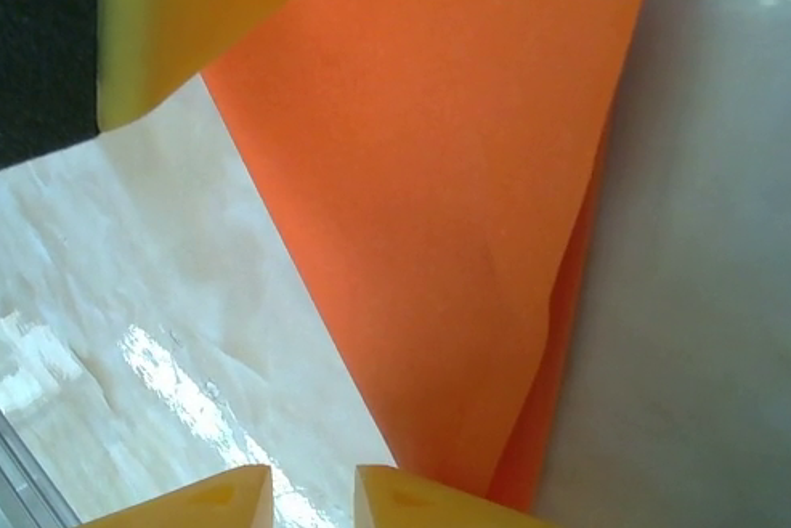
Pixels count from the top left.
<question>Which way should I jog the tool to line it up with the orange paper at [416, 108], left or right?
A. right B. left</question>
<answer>A. right</answer>
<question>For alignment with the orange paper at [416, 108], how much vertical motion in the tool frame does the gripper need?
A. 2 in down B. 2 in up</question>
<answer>B. 2 in up</answer>
